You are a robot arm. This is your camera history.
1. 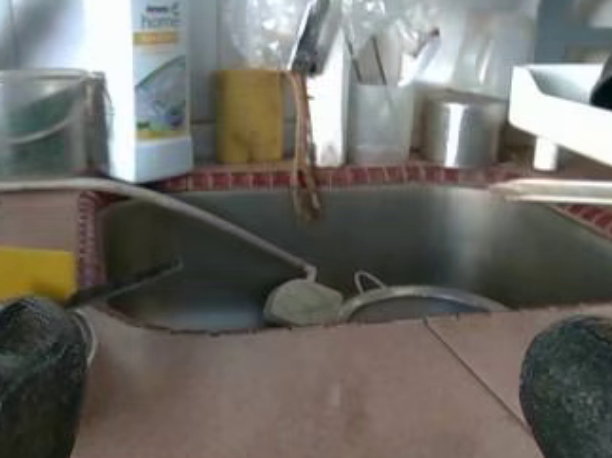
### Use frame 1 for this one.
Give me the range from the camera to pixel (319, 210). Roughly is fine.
Depth: 747 mm.

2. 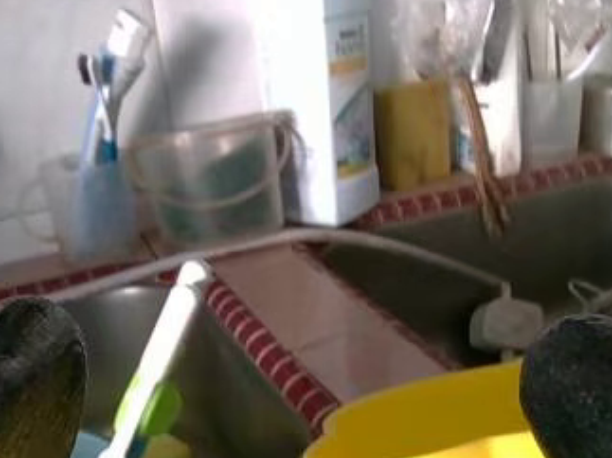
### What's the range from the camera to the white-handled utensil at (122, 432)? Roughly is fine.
Its depth is about 186 mm.

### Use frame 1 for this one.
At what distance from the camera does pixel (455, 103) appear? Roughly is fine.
Approximately 775 mm.

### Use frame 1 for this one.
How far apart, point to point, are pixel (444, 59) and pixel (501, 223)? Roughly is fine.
Looks like 184 mm.

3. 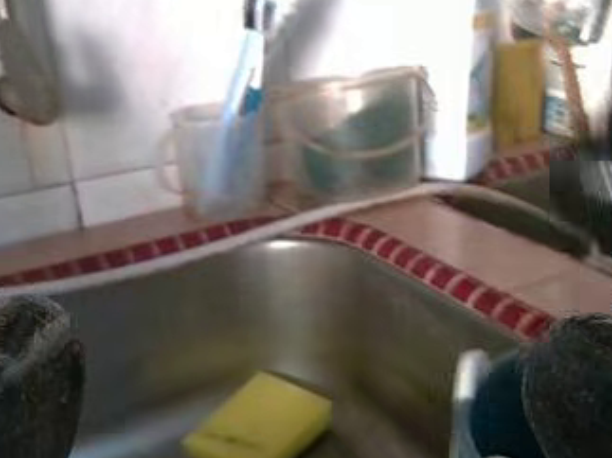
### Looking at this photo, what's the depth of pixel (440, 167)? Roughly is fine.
Roughly 638 mm.

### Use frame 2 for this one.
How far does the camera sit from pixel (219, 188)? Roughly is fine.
Maybe 561 mm.

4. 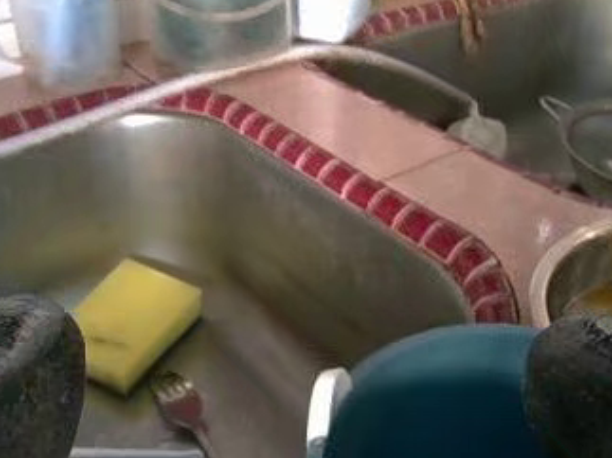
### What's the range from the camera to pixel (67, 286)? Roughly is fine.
Roughly 529 mm from the viewpoint.

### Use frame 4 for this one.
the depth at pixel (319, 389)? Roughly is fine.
146 mm from the camera.

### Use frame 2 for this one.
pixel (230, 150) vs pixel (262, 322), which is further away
Pixel (230, 150) is the more distant one.

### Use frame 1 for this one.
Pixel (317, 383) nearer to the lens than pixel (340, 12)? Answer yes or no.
yes

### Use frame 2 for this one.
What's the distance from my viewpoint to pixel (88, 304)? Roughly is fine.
It's roughly 564 mm from the lens.

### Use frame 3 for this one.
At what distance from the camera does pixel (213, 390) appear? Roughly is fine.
Its depth is about 583 mm.

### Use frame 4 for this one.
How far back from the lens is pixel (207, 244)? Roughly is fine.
It's 540 mm away.

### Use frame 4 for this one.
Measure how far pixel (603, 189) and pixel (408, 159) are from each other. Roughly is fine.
I get 296 mm.

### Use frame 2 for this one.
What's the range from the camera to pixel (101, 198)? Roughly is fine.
580 mm or so.

